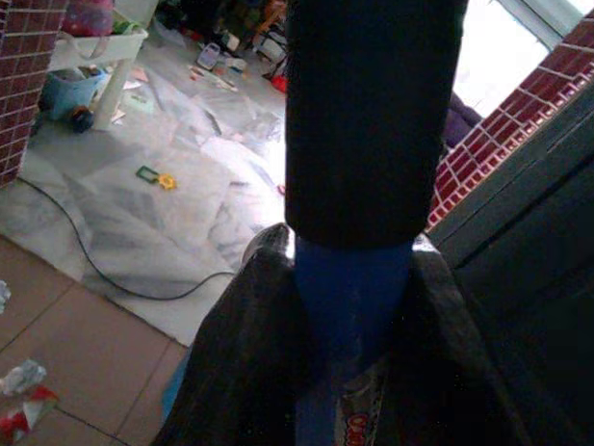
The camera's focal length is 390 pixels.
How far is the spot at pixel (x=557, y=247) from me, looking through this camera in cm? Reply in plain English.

The camera is separated from the spot at pixel (x=557, y=247) by 71 cm.

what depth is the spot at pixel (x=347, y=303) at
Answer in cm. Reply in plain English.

Relative to the camera, the spot at pixel (x=347, y=303) sits at a depth of 7 cm.

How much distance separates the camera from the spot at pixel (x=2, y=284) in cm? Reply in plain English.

Along the camera's viewing axis, the spot at pixel (x=2, y=284) is 85 cm out.

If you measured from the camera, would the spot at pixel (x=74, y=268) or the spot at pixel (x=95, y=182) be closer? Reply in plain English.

Depth-wise, of the spot at pixel (x=74, y=268) and the spot at pixel (x=95, y=182), the nearer is the spot at pixel (x=74, y=268).

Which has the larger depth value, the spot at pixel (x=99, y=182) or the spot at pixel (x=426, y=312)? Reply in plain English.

Between the spot at pixel (x=99, y=182) and the spot at pixel (x=426, y=312), the object deeper in the scene is the spot at pixel (x=99, y=182).

